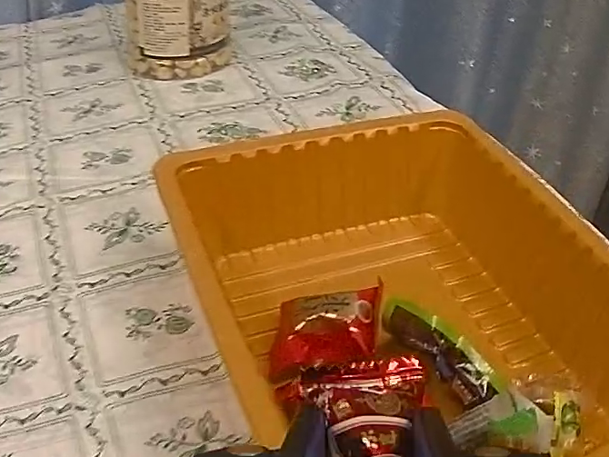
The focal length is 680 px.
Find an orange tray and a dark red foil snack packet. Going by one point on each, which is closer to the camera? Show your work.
Orange tray: pixel (423, 204), depth ≈ 46.4 cm
Dark red foil snack packet: pixel (326, 327), depth ≈ 33.7 cm
Comparison: 33.7 < 46.4
Closer: dark red foil snack packet
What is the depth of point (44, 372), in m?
0.33
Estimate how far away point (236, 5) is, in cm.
74.2
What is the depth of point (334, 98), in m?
0.58
